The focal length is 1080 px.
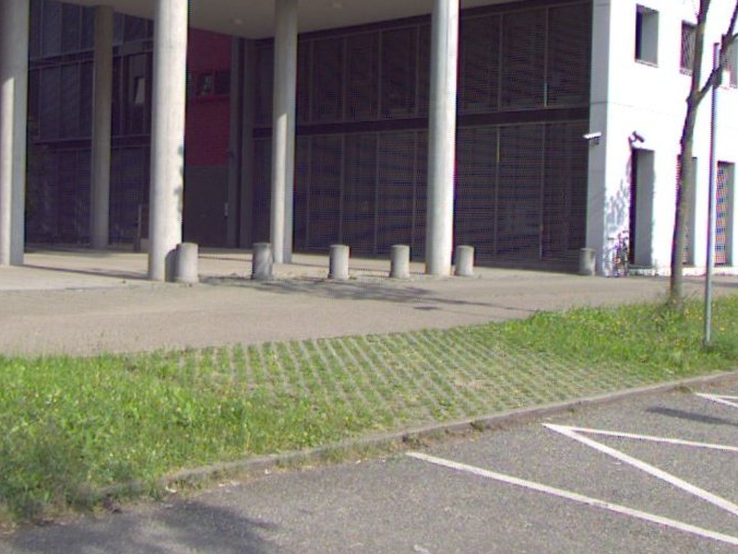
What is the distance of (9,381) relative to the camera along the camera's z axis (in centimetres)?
678

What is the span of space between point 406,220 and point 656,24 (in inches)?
329

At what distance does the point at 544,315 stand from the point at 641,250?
17.2 meters

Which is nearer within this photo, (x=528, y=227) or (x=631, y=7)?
(x=631, y=7)

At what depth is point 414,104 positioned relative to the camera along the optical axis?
33.3 meters

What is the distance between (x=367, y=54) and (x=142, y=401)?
92.0 feet

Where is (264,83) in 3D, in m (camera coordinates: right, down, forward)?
(-3.51, -6.28, 36.52)

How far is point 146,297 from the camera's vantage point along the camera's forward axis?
13978 mm

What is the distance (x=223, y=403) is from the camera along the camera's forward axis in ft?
22.8

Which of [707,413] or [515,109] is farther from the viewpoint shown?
[515,109]

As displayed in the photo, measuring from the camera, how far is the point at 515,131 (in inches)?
1225

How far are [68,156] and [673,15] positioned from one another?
23.6 metres

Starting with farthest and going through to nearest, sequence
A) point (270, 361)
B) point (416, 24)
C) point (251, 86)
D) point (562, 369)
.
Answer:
point (251, 86)
point (416, 24)
point (562, 369)
point (270, 361)

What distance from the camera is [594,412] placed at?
9.11m

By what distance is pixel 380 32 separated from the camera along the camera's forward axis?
33420 millimetres

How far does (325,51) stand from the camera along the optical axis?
114 feet

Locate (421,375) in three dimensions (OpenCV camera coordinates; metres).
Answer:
(0.41, 0.79, 9.47)

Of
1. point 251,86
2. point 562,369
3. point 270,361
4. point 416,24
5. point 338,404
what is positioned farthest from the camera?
point 251,86

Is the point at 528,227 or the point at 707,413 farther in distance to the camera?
the point at 528,227

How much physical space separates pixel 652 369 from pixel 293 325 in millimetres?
3520

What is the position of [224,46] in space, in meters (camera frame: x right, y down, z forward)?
(-4.99, -7.74, 37.47)

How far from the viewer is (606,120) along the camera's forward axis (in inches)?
1096

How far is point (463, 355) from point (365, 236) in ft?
77.5
